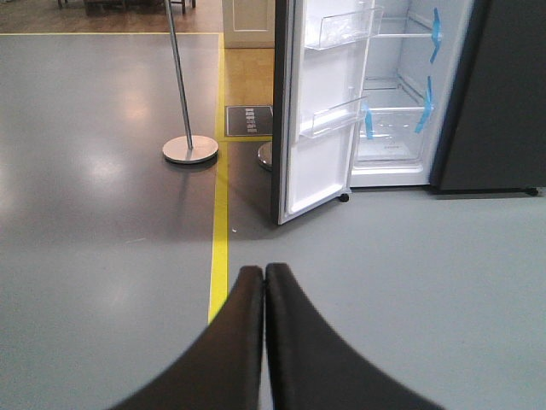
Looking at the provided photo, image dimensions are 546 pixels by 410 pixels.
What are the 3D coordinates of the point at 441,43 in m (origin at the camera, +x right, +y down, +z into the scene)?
(0.669, -0.535, 1.590)

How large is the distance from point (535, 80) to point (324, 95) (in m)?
0.78

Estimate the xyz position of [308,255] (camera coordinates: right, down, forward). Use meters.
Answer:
(0.157, 0.237, 1.453)

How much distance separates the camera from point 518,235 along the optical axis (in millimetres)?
1546

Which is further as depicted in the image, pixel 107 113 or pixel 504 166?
pixel 107 113

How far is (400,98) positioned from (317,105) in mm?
771

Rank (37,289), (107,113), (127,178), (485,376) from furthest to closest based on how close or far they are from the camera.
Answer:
(107,113) > (127,178) > (37,289) > (485,376)

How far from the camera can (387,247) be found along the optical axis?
1.49 m

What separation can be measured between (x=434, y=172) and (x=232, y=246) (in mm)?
900

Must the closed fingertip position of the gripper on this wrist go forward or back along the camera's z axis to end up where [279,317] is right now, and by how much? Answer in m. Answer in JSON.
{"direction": "back", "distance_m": 0.031}

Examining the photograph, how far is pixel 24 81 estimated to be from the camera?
10.004 ft

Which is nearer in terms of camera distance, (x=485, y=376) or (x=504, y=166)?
(x=485, y=376)

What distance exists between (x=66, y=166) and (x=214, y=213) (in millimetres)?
821

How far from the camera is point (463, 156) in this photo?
1.65 meters

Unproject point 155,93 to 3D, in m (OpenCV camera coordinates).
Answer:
(-0.713, -0.624, 2.822)

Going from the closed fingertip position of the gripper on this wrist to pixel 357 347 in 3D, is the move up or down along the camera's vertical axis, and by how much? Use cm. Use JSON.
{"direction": "down", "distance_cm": 40.1}

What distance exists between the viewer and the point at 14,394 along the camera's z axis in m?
1.04

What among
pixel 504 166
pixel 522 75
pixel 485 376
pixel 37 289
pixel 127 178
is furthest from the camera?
pixel 127 178

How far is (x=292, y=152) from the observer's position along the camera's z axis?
1.37 m

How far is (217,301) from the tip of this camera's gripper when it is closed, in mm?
1212

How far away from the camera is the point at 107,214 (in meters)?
1.67

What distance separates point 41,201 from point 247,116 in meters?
1.20

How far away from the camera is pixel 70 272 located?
139.8cm

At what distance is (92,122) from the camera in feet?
7.95

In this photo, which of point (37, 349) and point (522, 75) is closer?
point (37, 349)

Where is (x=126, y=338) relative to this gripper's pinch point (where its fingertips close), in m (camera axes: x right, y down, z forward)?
(-0.375, 0.388, 1.052)

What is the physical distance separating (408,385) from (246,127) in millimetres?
1611
